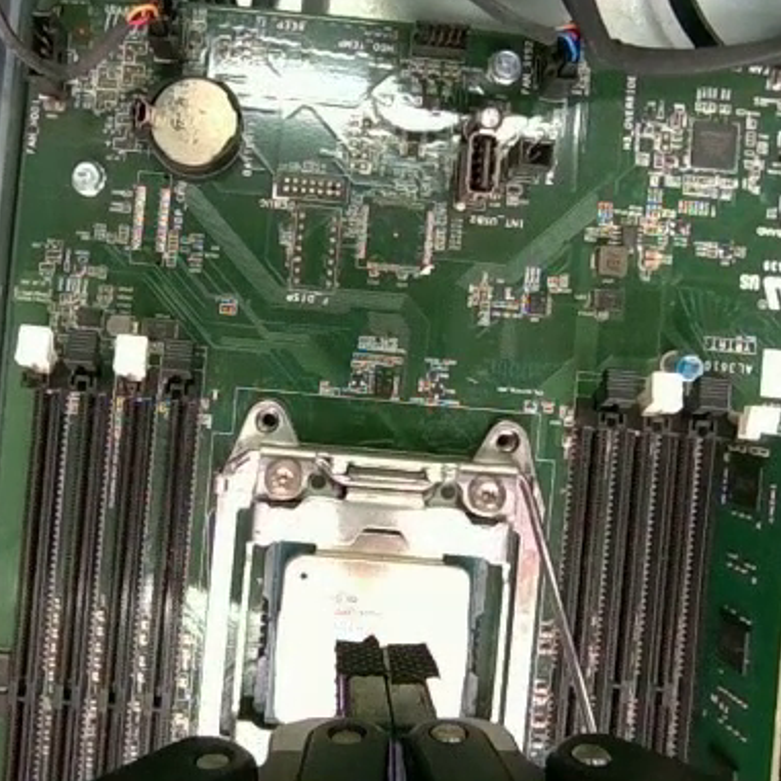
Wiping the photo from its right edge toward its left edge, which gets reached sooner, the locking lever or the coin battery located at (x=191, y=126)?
the locking lever
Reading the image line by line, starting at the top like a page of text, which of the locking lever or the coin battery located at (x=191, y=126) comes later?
the locking lever
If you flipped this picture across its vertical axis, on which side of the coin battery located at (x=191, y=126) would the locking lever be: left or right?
left
